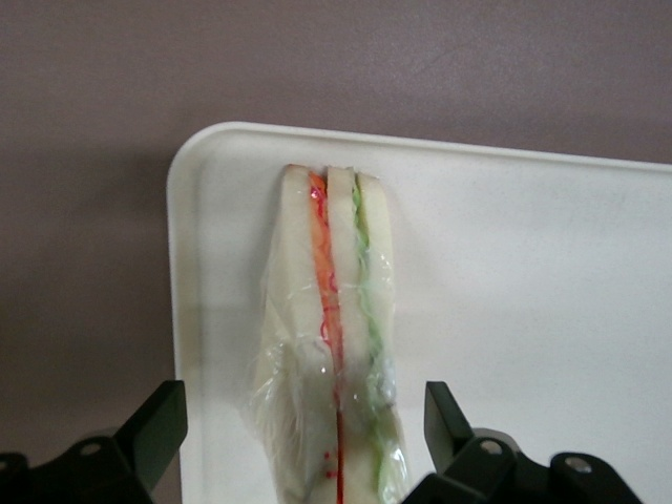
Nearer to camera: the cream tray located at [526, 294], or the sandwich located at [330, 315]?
The sandwich is in front.

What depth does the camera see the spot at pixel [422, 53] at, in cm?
Its depth is about 19 cm.

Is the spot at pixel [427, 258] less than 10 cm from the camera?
No

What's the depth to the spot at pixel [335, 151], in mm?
The spot at pixel [335, 151] sits about 198 mm away.

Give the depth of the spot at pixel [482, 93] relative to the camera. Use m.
Roughly 0.19 m from the viewpoint.

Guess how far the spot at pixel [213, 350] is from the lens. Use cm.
23 cm or so.

